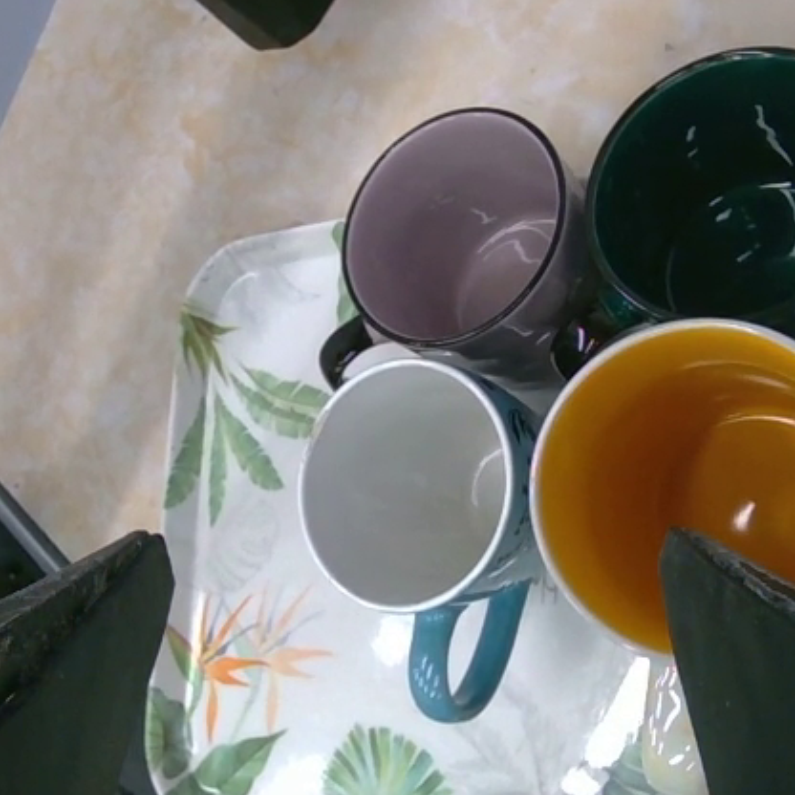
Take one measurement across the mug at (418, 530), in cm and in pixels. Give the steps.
Real size ≈ 11.7 cm
Opposite edges: (414, 358), (424, 713)
Size in the image = √((424 − 414)² + (713 − 358)²) = 355 px
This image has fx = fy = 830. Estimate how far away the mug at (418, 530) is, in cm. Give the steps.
Depth = focal length × real size ÷ size in the image = 830 × 11.7 ÷ 355 = 27.4 cm
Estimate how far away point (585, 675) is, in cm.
33.4
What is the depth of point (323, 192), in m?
0.444
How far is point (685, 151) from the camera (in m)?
0.286
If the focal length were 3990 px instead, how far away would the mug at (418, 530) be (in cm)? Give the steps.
Depth = focal length × real size ÷ size in the image = 3990 × 11.7 ÷ 355 = 131.5 cm
